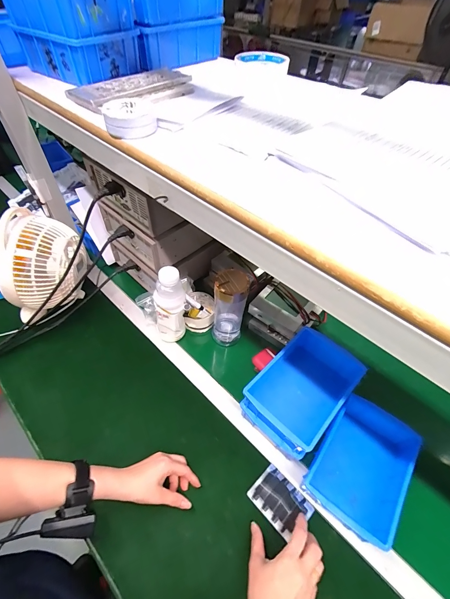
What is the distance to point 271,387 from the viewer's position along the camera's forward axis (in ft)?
1.779

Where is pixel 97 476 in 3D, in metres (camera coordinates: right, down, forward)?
(-0.188, 0.260, 0.400)

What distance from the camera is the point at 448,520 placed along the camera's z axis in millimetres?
527

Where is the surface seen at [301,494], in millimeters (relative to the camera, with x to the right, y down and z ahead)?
(133, 345, 503)

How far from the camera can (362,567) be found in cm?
46.2

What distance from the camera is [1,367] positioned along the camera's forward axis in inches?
23.37

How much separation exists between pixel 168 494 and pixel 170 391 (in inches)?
7.84

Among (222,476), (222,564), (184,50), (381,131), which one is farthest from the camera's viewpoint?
(184,50)

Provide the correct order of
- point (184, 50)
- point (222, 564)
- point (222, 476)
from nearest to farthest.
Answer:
1. point (222, 564)
2. point (222, 476)
3. point (184, 50)

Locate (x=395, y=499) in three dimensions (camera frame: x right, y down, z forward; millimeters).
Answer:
(273, 325, 470)

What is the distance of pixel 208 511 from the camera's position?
0.475 metres

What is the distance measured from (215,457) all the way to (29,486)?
306 mm

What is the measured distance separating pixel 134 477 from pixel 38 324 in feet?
1.518

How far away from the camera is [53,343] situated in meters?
0.660

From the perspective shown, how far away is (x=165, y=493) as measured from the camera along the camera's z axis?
446 millimetres

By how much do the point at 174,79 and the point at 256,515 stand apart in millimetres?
745

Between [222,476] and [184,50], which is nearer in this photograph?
[222,476]

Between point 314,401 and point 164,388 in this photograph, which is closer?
point 314,401

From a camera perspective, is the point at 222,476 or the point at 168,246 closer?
the point at 222,476

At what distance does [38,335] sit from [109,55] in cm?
59.0

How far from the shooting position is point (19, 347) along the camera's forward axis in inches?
24.93

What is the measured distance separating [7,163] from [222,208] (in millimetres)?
1149

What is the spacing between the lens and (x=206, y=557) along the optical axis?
17.20 inches
